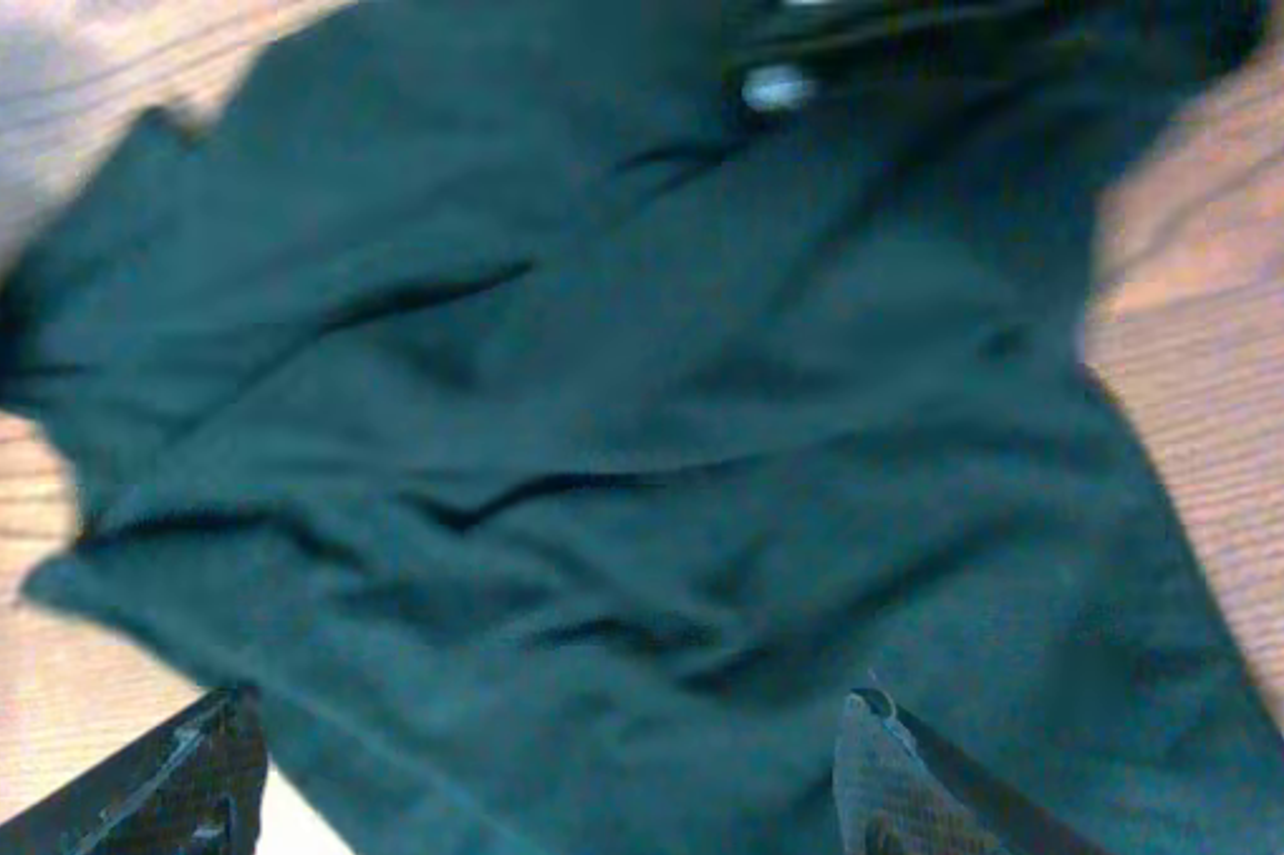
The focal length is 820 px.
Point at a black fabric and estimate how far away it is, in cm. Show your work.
Pixel: (546, 374)
Edges: (64, 452), (1141, 452)
Span in pixels = 1141 − 64 = 1077 px
True span ≈ 42.6 cm
Depth = focal length × true span / span in pixels = 820 × 42.6 / 1077 = 32.4 cm
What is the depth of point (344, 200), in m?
0.329
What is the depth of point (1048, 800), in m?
0.257
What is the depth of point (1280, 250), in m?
0.238
